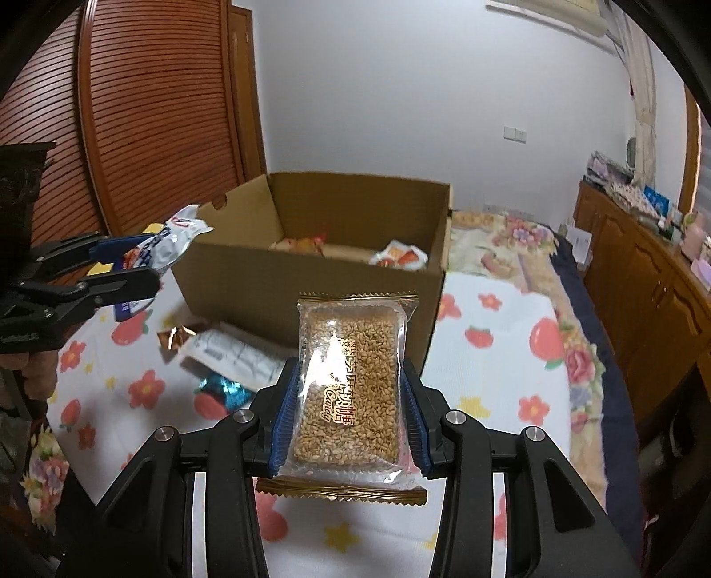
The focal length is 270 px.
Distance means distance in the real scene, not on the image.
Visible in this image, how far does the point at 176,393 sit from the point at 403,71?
2.026 meters

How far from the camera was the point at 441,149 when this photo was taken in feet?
5.378

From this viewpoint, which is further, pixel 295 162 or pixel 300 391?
pixel 295 162

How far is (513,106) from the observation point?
4.105ft

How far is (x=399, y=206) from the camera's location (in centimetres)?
38.6

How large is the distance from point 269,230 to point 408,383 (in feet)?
1.353

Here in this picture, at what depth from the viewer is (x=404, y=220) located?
396 millimetres

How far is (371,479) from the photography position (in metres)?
0.078

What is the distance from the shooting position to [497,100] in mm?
1268

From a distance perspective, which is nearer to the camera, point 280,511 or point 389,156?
point 280,511

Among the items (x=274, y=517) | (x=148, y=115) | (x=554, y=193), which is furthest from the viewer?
(x=554, y=193)

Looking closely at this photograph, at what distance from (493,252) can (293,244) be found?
80.4 cm

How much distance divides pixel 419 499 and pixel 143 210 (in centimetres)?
102.5

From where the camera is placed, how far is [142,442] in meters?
0.183

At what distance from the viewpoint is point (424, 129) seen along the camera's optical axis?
1587 millimetres

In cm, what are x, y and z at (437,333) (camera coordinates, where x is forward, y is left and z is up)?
(29.2, -9.9, -4.3)

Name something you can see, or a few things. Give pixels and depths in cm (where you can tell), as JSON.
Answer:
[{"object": "box", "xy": [311, 285], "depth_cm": 21.4}, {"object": "flowered bedsheet", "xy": [489, 356], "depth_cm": 25.9}, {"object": "wooden wardrobe", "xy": [147, 111], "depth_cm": 57.4}, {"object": "gold wrapper", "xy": [176, 336], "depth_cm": 27.5}, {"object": "clear sesame candy bar packet", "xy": [351, 383]}]

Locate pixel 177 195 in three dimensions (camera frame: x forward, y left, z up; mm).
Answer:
(838, 644, 376)
